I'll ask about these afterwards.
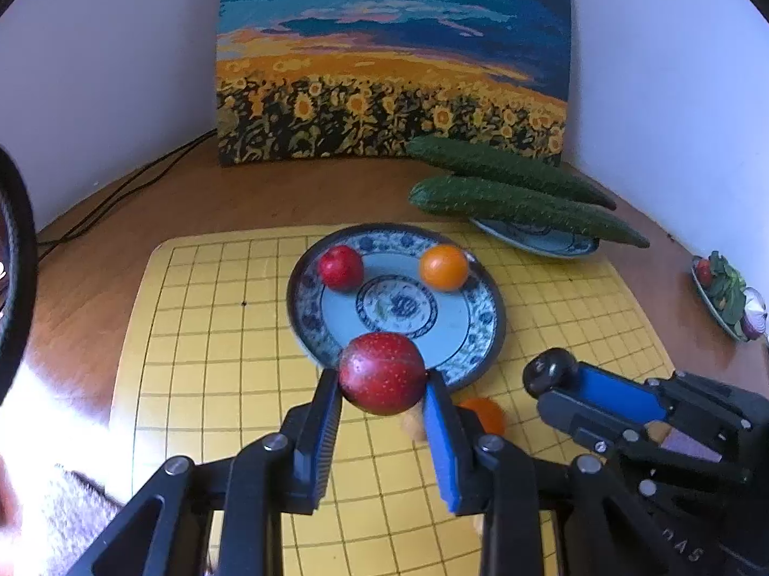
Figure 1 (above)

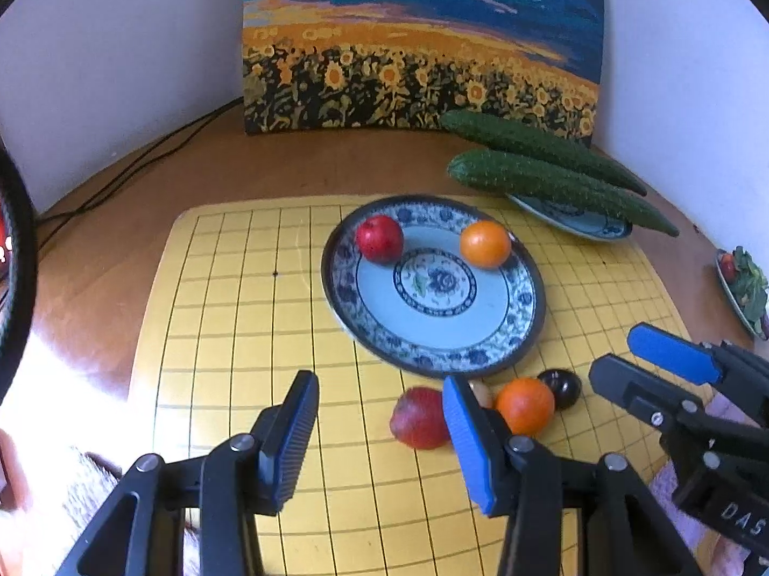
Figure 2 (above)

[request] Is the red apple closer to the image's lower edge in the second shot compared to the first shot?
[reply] no
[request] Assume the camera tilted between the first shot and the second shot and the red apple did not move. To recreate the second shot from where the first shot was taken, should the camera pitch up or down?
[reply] down
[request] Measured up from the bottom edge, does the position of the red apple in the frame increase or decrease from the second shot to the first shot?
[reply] decrease
